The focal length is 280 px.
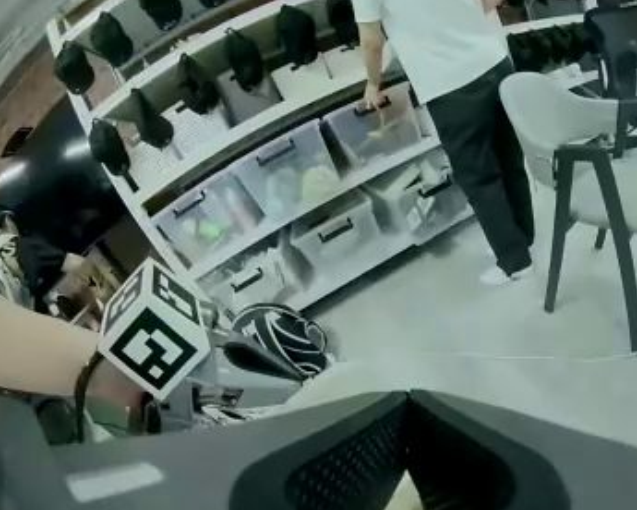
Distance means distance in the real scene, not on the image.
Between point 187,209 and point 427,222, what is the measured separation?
3.645 feet

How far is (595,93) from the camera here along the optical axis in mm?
1219

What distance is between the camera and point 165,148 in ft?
3.921

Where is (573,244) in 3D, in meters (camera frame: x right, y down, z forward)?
(1.109, -0.047, 0.888)

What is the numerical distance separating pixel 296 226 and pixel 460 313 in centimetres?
88.2

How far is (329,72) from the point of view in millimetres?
1151

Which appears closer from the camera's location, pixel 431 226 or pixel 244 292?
pixel 431 226

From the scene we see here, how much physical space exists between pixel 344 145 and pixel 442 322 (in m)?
0.912

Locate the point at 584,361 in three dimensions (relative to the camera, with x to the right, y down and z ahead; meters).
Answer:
(0.752, 0.331, 0.538)

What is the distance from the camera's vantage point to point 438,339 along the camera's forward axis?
3.204 feet

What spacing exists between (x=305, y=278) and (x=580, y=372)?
129.5cm

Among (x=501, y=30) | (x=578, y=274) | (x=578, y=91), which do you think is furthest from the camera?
(x=578, y=91)

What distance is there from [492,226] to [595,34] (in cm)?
131.1

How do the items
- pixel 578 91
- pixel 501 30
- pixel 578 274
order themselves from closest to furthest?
pixel 578 274
pixel 501 30
pixel 578 91

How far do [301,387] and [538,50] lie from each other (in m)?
1.924

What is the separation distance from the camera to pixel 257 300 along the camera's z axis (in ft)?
4.784

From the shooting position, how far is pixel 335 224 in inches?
51.37

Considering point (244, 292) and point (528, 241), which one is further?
point (244, 292)

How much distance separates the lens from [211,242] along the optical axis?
4.505 ft

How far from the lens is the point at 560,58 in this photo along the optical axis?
1.042m

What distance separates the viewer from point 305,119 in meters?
1.325

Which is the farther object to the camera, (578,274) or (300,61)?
(300,61)

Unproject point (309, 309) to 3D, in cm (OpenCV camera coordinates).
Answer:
(-6.2, 32.9, 171.7)
